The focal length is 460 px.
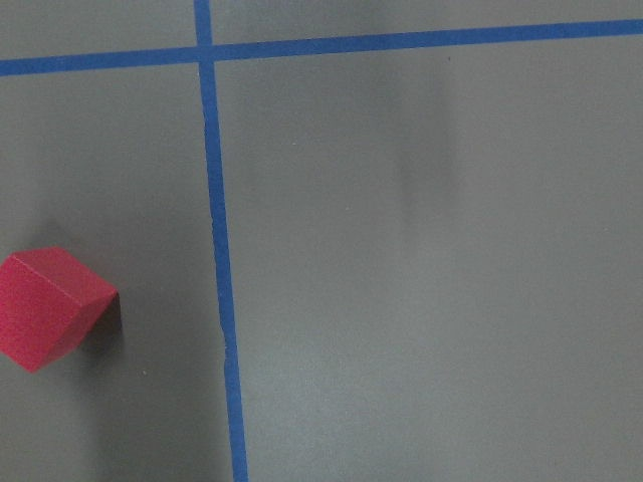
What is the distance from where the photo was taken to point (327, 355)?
0.320 m

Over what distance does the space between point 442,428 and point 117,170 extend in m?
0.285

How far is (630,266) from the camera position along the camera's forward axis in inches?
12.75

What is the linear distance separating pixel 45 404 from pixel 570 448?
369mm

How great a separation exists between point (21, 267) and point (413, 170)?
246 mm

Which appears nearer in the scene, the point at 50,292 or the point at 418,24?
the point at 50,292

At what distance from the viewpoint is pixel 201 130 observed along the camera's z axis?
307 mm

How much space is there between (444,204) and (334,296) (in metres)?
0.098

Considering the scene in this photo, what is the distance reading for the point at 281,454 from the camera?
323 millimetres

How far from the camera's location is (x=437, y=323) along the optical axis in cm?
32.2

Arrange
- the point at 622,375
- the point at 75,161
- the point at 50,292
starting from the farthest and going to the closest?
1. the point at 622,375
2. the point at 75,161
3. the point at 50,292

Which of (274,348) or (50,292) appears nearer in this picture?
(50,292)

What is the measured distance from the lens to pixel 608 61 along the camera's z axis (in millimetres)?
314

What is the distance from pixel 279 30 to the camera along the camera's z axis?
0.998 ft

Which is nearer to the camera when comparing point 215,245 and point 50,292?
point 50,292

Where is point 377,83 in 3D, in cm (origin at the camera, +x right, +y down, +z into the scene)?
(3.7, -10.4, 30.9)

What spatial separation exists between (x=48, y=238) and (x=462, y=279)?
0.925ft

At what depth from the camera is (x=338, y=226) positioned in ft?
1.031

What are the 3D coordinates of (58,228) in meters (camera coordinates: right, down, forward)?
(-0.176, -0.007, 0.309)

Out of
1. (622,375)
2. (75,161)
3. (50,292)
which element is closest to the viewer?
(50,292)

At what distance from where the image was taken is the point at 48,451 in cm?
31.7

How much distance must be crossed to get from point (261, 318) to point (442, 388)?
0.135m

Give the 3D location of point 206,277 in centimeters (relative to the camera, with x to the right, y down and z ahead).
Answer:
(-7.8, 2.6, 31.3)
